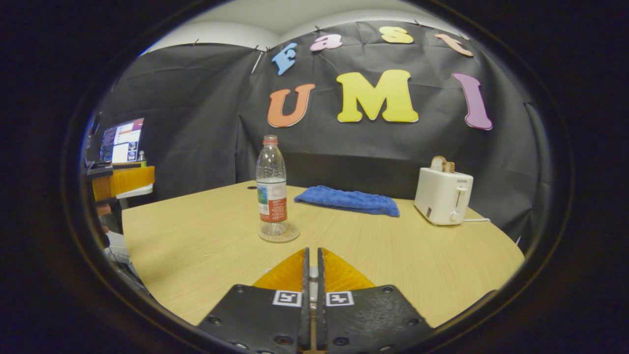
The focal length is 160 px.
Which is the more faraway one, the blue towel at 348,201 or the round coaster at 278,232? The blue towel
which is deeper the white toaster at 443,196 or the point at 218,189 The point at 218,189
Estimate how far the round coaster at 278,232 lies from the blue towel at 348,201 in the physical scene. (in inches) Approximately 11.3 inches
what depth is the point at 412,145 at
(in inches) Approximately 20.6 inches
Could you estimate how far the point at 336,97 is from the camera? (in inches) Approximately 26.0 inches
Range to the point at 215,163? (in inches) Approximately 33.2 inches
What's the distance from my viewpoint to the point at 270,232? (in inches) Approximately 12.2 inches
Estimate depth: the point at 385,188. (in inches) Approximately 24.5 inches
